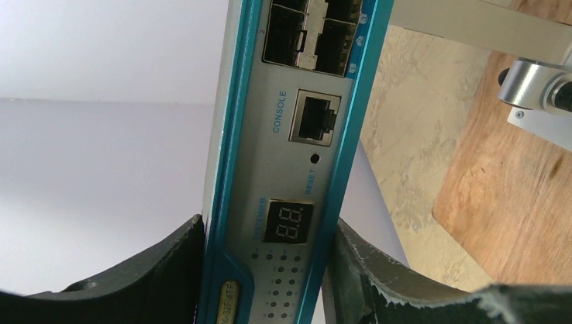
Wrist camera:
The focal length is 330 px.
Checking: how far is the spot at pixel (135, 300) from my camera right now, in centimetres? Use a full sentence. The distance between the lens and the spot at pixel (135, 300) is 6.9 centimetres.
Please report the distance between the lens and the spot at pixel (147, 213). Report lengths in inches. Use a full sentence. Seen from the camera, the spot at pixel (147, 213) lies at a depth of 21.5 inches.
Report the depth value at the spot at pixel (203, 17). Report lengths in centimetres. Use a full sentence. The depth of the spot at pixel (203, 17) is 57.4 centimetres.
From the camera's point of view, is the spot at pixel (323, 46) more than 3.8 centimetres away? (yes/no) Yes.
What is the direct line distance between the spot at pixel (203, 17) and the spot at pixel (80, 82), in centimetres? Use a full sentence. Measured in 3D, the distance from the spot at pixel (203, 17) to the spot at pixel (80, 82) is 27.3 centimetres.
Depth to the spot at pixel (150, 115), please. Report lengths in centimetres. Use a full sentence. The distance between the lens and the spot at pixel (150, 115) is 67.9 centimetres.
